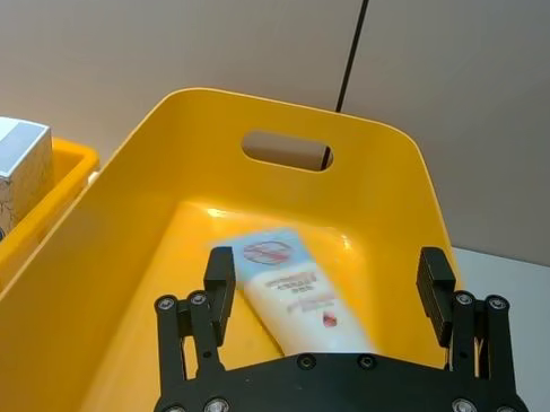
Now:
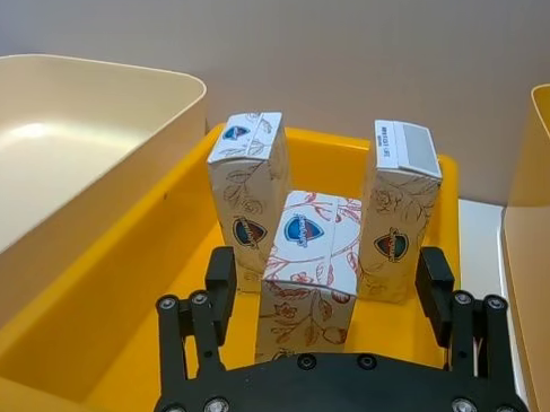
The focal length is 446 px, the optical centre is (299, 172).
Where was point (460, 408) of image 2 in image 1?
on the gripper
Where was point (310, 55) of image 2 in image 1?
out of view
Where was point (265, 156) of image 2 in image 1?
out of view
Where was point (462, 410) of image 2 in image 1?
on the gripper
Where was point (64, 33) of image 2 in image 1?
out of view
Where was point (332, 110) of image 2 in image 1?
[27, 96]
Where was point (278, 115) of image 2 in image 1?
out of view
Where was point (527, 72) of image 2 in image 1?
[186, 75]
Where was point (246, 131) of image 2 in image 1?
out of view
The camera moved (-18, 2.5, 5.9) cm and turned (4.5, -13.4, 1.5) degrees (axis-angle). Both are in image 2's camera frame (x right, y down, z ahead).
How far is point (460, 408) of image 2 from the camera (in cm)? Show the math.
Match in image 1: it moves with the camera, so can't triangulate
Depth ≈ 10.8 cm
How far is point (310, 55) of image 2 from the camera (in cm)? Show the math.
Match in image 1: out of view, so can't triangulate
Depth ≈ 37.7 cm
